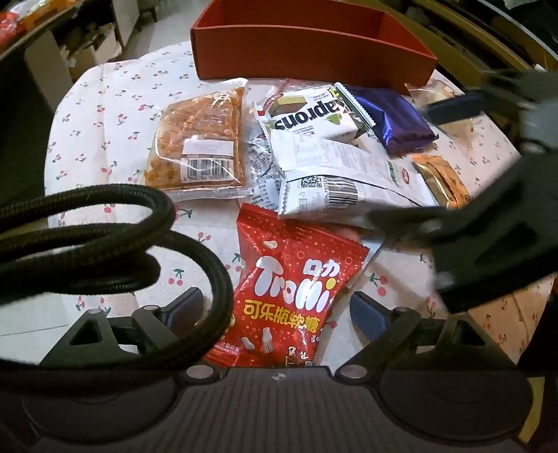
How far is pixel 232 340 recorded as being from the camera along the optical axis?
0.13 metres

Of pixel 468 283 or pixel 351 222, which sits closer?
pixel 468 283

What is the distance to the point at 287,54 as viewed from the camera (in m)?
0.23

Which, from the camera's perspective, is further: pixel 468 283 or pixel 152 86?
pixel 152 86

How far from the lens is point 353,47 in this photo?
222mm

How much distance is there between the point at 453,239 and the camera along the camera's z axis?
0.09 metres

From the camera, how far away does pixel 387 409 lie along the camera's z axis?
45 mm

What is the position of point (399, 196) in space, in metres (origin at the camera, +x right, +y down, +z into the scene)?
(0.081, -0.026, 0.163)

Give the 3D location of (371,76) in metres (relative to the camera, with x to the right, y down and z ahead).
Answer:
(0.109, -0.191, 0.257)

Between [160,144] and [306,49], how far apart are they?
18.7 centimetres

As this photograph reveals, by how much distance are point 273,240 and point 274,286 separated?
27 millimetres

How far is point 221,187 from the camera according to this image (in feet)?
0.55

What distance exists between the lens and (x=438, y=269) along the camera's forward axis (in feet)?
0.29

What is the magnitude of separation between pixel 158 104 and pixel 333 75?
20.2 cm

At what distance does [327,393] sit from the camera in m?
0.05

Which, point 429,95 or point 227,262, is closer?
point 227,262

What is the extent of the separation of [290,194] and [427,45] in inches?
23.28

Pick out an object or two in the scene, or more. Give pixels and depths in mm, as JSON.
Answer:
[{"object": "long white crinkled bag", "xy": [349, 181], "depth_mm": 151}, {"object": "shiny red gummy bag", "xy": [293, 296], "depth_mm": 147}, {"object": "small gold wrapper", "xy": [443, 181], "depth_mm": 207}, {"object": "cloth-covered table", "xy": [104, 105], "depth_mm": 228}, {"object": "white wafer packet", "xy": [310, 115], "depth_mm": 187}, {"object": "dark purple foil packet", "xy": [394, 118], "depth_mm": 229}]
